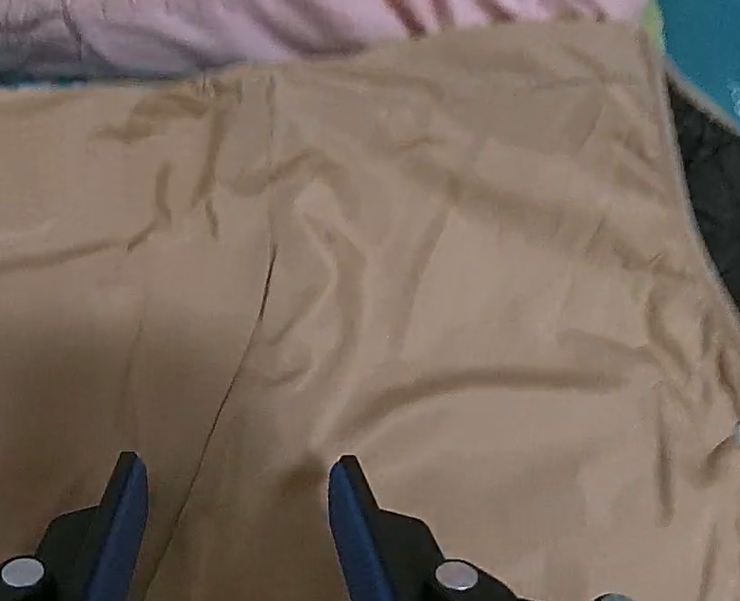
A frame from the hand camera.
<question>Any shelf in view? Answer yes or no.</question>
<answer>No</answer>
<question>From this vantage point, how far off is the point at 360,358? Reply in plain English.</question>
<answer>Looking through the camera, the point at 360,358 is about 16.2 cm away.</answer>
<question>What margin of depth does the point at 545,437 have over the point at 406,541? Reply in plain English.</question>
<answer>Measured from the camera, the point at 545,437 sits behind the point at 406,541 by 6.7 cm.</answer>
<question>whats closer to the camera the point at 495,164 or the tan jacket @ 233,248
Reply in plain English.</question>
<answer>Of the point at 495,164 and the tan jacket @ 233,248, the camera is closer to the tan jacket @ 233,248.</answer>
